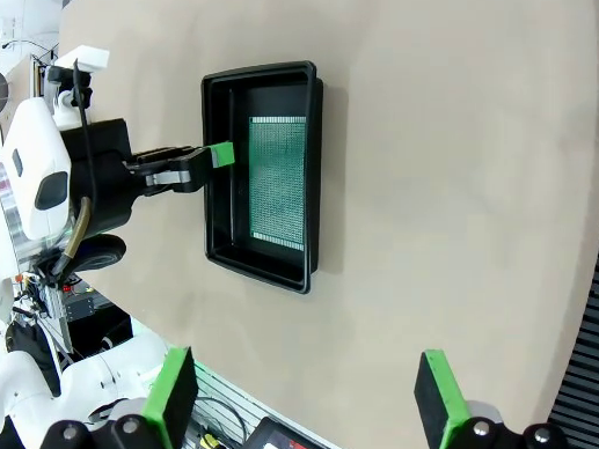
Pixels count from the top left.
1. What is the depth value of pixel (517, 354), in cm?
26.0 cm
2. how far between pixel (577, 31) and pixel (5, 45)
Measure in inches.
141.6 in
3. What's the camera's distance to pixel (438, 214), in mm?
286 mm
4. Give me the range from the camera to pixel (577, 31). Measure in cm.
19.6 cm
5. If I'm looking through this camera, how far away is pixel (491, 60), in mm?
239 mm
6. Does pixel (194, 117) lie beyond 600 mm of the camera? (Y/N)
N
